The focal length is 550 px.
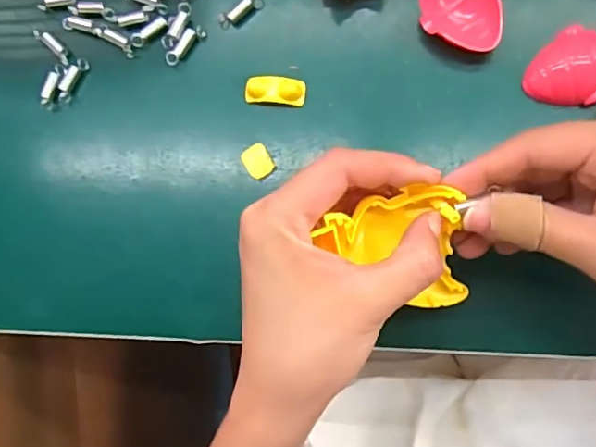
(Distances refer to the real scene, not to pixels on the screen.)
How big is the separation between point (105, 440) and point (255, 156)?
393mm

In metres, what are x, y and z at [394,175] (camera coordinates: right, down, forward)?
(0.039, -0.019, 0.220)

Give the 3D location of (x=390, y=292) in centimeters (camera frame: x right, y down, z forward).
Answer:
(3.5, 2.6, 20.7)

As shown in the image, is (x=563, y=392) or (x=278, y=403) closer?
(x=278, y=403)

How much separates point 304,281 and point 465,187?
0.254ft

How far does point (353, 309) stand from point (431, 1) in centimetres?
17.6

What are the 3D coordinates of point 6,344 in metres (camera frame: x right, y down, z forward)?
(-0.222, 0.093, 0.434)

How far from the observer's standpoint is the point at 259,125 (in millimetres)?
311

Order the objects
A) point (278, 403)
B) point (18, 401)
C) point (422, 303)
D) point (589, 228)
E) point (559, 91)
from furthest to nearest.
point (18, 401) > point (559, 91) > point (422, 303) > point (278, 403) > point (589, 228)

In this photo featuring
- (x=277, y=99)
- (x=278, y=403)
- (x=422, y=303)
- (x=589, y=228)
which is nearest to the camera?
(x=589, y=228)

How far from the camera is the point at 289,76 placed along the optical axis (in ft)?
1.02

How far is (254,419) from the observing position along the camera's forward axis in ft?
0.73

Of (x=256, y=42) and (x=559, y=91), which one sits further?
(x=256, y=42)

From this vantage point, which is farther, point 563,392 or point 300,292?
point 563,392

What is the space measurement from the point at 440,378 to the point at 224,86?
24.2cm

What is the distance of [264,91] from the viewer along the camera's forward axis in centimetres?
30.4

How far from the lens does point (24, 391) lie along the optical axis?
0.45 m

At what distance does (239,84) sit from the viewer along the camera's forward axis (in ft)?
1.03

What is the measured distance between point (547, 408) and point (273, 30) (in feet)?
0.93

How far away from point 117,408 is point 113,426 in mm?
17

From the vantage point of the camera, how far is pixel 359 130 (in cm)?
30.2

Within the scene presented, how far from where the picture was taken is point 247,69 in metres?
0.32

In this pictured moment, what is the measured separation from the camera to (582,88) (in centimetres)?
27.1
